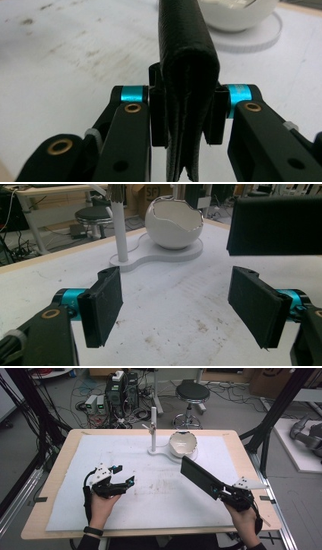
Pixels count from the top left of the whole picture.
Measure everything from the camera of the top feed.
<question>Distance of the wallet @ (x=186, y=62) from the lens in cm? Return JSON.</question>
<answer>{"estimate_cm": 6.8}</answer>
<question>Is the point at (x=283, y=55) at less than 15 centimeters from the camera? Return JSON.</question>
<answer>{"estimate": false}</answer>
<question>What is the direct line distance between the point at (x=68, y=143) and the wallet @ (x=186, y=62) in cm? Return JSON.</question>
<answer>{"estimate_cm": 4.6}</answer>
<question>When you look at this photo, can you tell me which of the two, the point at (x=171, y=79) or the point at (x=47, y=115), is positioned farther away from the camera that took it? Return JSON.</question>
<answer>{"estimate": "point at (x=47, y=115)"}</answer>
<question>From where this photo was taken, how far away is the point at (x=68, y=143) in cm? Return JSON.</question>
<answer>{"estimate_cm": 6.1}</answer>
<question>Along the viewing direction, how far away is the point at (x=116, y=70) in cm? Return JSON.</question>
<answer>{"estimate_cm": 29.5}</answer>
